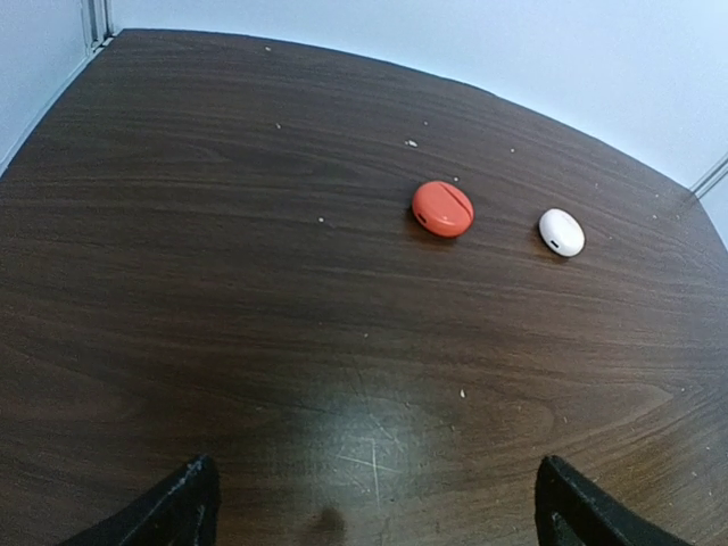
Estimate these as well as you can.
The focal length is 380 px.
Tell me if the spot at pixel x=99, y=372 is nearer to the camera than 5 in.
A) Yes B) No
B)
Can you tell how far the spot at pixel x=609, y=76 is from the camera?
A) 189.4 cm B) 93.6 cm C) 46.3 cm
C)
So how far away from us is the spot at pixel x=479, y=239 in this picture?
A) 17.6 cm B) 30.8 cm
B)
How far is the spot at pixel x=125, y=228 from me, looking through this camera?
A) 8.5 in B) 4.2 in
A)
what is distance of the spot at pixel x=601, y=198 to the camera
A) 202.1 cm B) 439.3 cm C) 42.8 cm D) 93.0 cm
C)
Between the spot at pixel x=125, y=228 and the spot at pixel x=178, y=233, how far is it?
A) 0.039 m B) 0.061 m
A)
